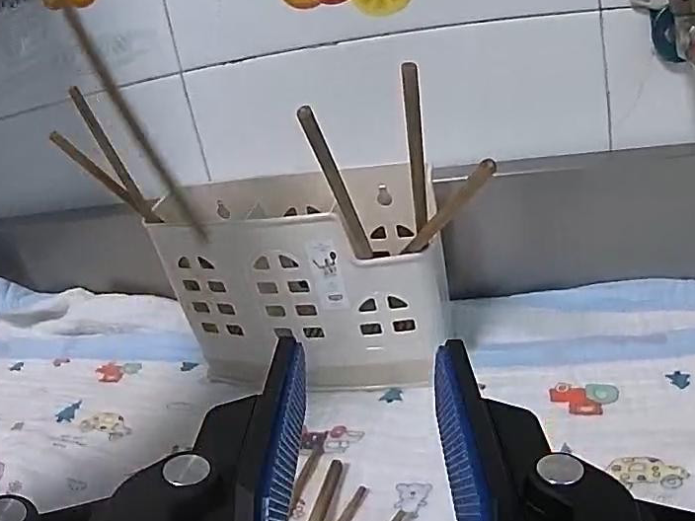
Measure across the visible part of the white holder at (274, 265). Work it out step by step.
Physical size ≈ 15.4 cm
Edge pixels: (288, 176), (311, 389)
Size in the image = sqrt((311 - 288)^2 + (389 - 176)^2) = 214 px
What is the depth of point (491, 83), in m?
0.437
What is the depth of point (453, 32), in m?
0.426
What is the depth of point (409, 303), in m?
0.383
